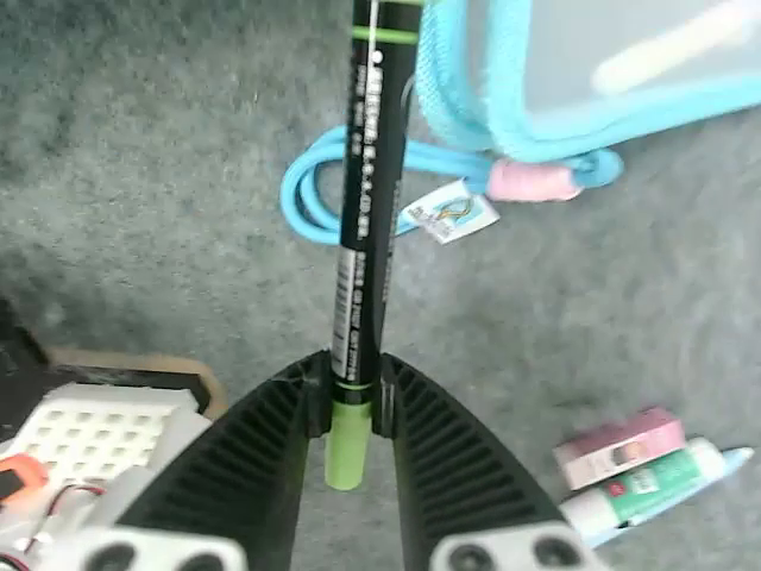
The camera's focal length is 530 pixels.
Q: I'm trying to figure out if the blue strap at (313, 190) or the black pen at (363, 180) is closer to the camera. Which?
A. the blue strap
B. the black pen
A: B
